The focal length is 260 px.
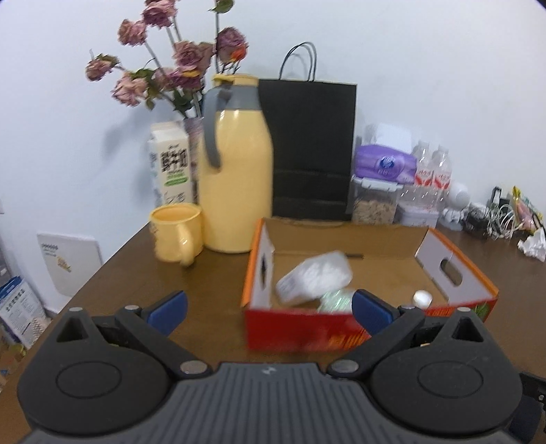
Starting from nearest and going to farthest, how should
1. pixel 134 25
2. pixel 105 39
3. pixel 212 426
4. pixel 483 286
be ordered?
pixel 212 426, pixel 483 286, pixel 134 25, pixel 105 39

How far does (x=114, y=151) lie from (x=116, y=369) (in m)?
0.795

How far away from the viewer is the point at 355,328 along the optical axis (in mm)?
235

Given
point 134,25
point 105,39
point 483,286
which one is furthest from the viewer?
point 105,39

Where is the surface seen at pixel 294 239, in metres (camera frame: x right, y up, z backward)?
(0.038, -0.031, -0.448)

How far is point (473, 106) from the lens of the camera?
533 mm

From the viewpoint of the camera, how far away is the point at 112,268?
0.388 metres

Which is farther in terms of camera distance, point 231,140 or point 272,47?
point 272,47

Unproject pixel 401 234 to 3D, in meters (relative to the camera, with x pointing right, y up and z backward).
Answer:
(0.238, -0.022, -0.437)

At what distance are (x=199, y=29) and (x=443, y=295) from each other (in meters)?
0.800

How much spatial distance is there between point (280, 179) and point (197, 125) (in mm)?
213

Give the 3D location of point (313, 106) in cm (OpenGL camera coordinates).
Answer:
(8.4, 24.0, -49.3)

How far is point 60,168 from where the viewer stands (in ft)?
2.246

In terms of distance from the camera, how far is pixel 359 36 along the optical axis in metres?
0.505

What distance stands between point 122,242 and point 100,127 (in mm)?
393

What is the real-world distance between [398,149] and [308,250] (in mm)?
305

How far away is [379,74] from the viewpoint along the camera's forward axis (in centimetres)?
54.1

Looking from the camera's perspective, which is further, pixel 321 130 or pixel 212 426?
pixel 321 130

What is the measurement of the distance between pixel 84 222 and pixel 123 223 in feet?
0.648

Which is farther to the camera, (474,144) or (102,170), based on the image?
(102,170)

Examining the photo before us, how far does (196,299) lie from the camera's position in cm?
33.8

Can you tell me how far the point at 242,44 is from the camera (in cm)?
38.5

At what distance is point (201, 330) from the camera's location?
11.25 inches
